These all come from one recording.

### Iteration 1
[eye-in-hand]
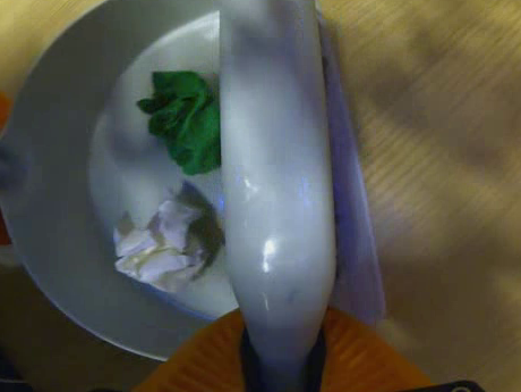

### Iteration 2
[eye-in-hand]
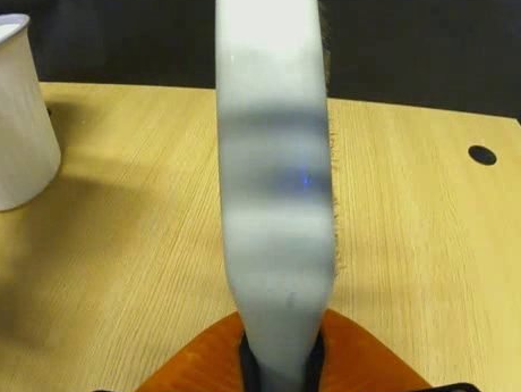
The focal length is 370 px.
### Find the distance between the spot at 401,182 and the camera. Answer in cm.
41.8 centimeters

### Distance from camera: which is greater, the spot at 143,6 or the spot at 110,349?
The spot at 143,6

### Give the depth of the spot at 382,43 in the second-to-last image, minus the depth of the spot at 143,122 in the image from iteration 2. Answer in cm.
-33.8 centimeters

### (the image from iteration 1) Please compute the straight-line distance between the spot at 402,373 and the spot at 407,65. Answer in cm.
16.8 centimeters

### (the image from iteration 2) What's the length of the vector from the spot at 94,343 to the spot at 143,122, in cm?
36.3 centimeters

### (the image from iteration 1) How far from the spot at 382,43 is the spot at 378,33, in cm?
0.7 centimeters

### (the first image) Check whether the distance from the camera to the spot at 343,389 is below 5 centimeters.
No

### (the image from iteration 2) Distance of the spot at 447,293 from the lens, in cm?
30.6 centimeters

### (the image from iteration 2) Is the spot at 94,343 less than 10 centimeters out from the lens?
No

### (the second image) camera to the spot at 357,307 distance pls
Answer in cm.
30.5 centimeters

